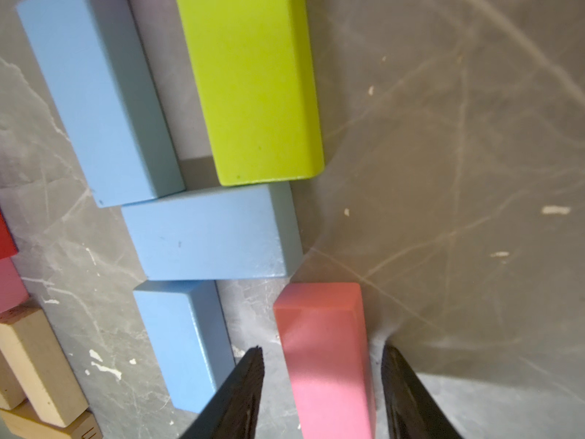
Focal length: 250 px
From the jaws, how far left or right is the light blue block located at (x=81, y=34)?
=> left by 7.2 cm
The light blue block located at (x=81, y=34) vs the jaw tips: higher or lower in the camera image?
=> higher
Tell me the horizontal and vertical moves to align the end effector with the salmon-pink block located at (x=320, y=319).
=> right by 0.1 cm / up by 2.6 cm
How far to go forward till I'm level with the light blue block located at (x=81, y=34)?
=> approx. 2.7 cm
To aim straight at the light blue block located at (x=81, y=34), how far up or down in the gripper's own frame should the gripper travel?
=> up by 10.1 cm
